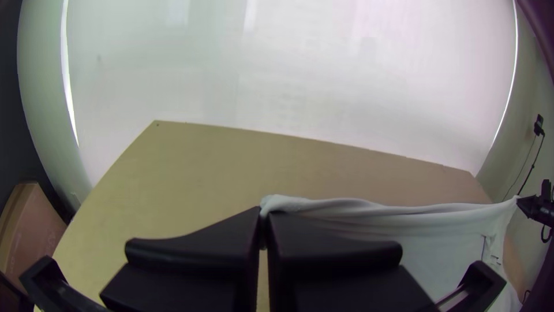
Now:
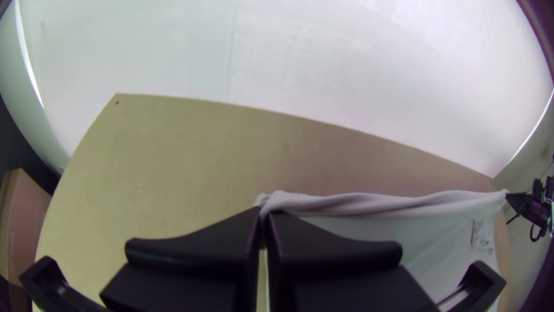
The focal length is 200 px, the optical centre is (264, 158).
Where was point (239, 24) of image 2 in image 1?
[242, 77]
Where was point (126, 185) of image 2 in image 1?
[173, 164]
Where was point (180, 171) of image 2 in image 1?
[210, 158]
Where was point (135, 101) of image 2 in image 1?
[172, 125]
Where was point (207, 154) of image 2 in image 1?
[226, 151]
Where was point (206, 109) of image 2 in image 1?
[222, 131]
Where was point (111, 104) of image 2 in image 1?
[150, 128]
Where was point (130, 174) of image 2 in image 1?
[175, 159]
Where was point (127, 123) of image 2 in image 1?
[169, 136]
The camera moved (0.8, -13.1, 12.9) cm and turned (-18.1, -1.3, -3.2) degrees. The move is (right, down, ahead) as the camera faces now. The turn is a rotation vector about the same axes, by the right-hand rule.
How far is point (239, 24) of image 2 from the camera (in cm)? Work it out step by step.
Same point in image 1: (242, 77)
Lens distortion: too large to triangulate
Depth by eye ≈ 21.8 cm
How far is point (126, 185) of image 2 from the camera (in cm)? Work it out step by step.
Same point in image 1: (173, 164)
Lens distortion: too large to triangulate
Depth by eye ≈ 18.7 cm
